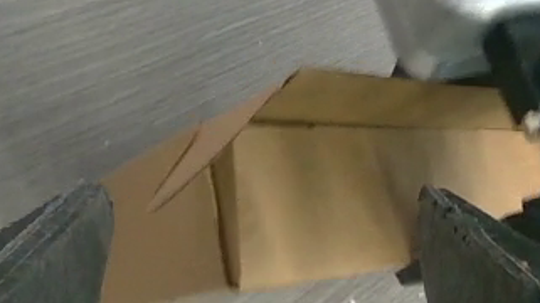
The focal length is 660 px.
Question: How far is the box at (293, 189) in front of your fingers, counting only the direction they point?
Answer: 3.4 centimetres

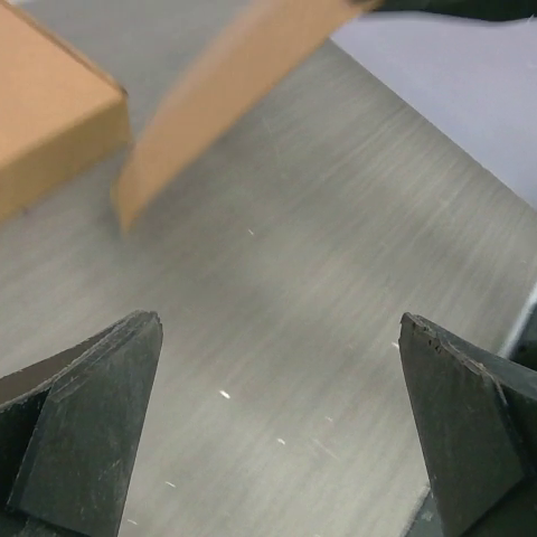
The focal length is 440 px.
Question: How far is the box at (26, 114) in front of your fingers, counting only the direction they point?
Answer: 26.4 centimetres

